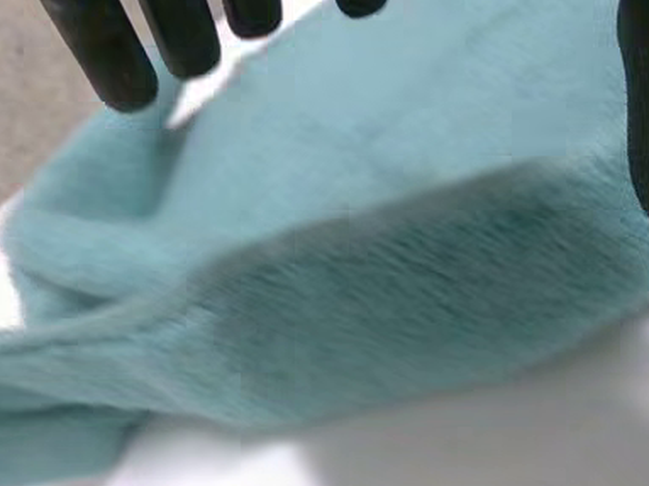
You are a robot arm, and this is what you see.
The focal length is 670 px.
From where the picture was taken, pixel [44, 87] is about twenty-six inches away.
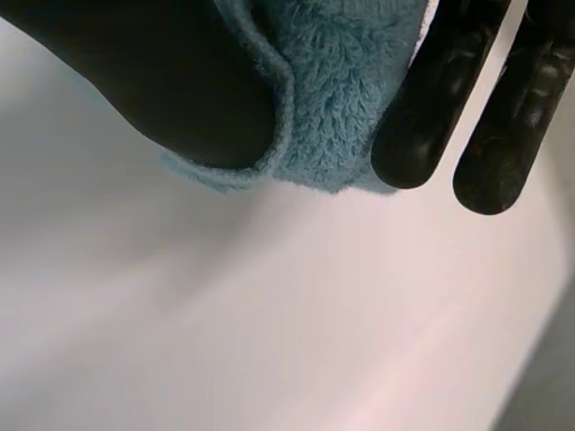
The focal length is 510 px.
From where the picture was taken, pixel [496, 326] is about twenty-one inches away.
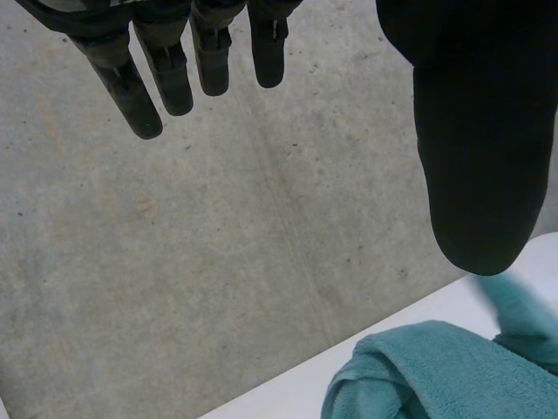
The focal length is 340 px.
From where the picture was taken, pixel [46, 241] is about twenty-four inches away.
